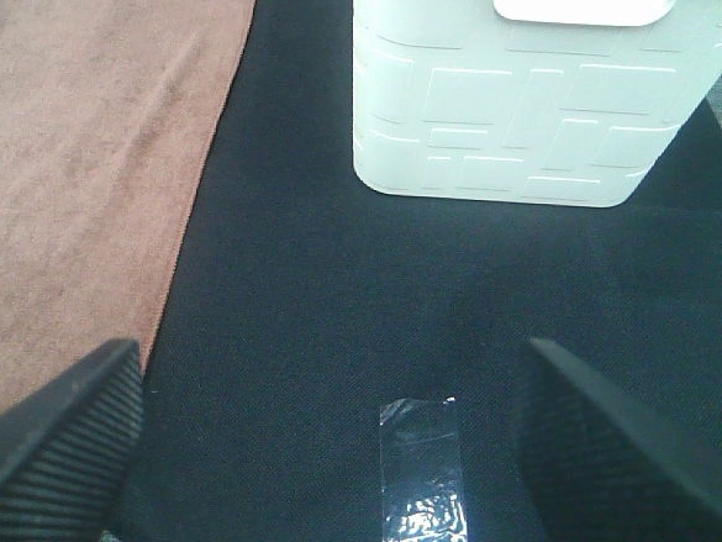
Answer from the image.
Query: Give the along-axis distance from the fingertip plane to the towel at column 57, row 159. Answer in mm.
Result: 366 mm along the approach axis.
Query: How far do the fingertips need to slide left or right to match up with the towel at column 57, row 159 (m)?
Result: My estimate is 0.199 m to the left.
